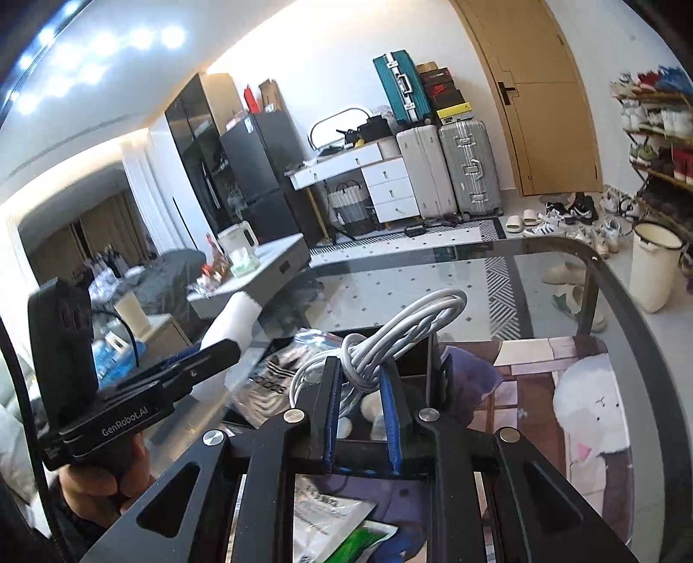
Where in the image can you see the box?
[433,359]

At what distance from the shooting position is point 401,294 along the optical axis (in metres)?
0.448

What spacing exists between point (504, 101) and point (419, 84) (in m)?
0.788

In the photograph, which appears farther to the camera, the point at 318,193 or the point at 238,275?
the point at 318,193

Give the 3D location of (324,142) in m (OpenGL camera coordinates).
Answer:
(-0.330, 1.485, -2.169)

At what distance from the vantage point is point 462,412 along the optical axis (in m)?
0.218

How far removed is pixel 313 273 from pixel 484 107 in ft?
7.041

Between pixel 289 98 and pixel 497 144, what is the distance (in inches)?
79.43

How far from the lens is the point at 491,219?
171.2 centimetres

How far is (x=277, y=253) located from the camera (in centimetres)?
134.3

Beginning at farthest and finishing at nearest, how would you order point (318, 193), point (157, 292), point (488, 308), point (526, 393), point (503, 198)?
point (318, 193)
point (503, 198)
point (157, 292)
point (488, 308)
point (526, 393)

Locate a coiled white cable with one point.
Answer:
(403, 329)

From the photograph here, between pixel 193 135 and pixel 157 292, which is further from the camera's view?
pixel 193 135

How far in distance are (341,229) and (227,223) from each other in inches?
55.12

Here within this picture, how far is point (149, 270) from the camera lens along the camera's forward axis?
1.762m

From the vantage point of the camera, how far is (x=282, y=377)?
0.678ft

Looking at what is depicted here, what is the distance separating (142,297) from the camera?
4.771 ft

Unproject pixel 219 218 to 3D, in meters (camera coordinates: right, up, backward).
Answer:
(-1.643, 0.958, -2.715)

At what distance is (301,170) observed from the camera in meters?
2.045
